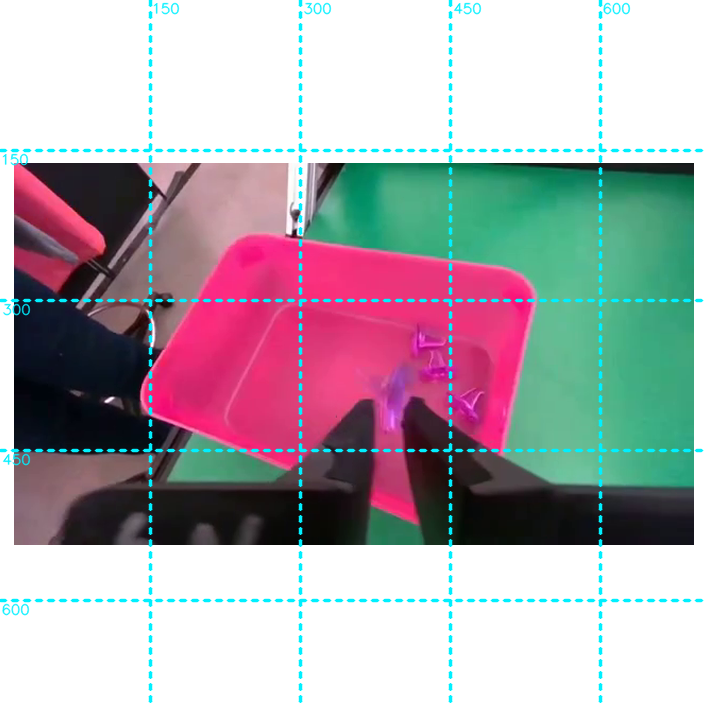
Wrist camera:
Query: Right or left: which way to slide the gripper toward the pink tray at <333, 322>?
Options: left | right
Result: left
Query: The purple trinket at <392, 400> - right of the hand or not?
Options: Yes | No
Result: Yes
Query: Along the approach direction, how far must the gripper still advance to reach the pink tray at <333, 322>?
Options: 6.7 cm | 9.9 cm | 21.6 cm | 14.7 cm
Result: 14.7 cm
